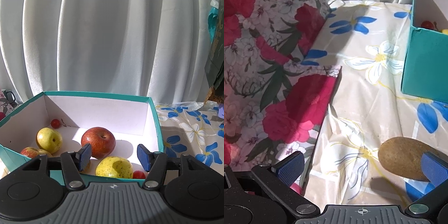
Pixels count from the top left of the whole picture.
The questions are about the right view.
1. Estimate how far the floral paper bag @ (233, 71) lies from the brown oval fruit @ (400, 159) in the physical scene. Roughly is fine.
The distance separating the brown oval fruit @ (400, 159) and the floral paper bag @ (233, 71) is roughly 24 cm.
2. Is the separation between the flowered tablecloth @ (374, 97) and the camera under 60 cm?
yes
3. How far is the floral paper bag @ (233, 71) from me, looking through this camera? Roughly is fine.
Measured from the camera, the floral paper bag @ (233, 71) is 24 cm away.
